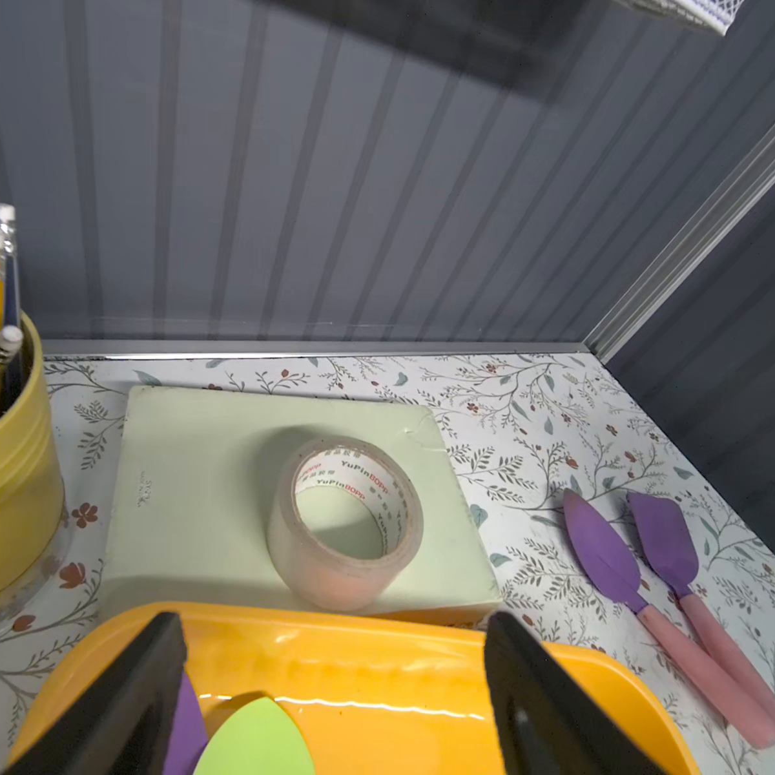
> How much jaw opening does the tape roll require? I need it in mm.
92
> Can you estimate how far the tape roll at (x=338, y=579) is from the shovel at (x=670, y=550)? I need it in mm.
396
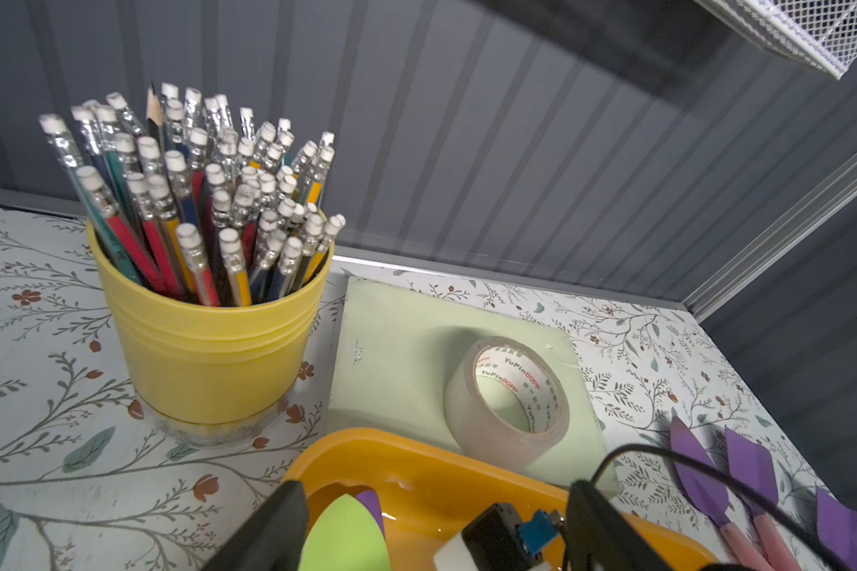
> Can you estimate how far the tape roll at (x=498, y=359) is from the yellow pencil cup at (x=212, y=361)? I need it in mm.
231
